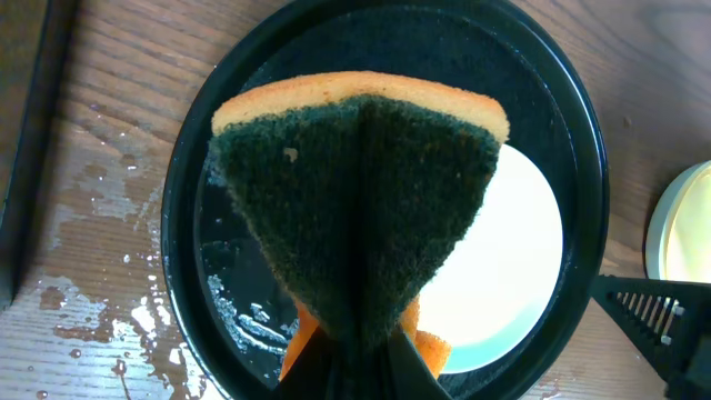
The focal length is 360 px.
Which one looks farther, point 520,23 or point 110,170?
point 520,23

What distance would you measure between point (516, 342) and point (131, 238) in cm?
30.5

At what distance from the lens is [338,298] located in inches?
2.82

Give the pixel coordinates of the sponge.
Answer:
(361, 200)

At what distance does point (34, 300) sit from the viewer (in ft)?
0.692

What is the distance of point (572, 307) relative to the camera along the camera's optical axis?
322mm

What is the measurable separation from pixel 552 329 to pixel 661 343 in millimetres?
102

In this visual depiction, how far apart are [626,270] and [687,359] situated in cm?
18.9

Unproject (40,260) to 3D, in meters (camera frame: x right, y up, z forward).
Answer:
(-0.187, -0.035, 0.210)

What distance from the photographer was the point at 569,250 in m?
0.325

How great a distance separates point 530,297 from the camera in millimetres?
307

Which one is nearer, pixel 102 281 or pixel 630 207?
pixel 102 281

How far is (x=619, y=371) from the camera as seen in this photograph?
386 mm

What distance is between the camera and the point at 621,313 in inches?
10.03

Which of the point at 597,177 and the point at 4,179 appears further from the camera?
the point at 597,177

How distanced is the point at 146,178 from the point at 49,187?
0.166 feet

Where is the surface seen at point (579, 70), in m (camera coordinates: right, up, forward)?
(0.200, 0.118, 0.324)

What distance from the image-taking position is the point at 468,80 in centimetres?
27.7
